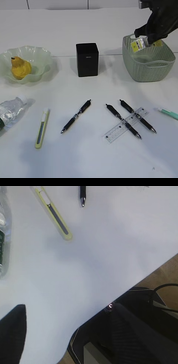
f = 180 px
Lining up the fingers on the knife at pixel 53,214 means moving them 25mm left and 46mm up.
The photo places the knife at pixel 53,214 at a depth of 342mm.
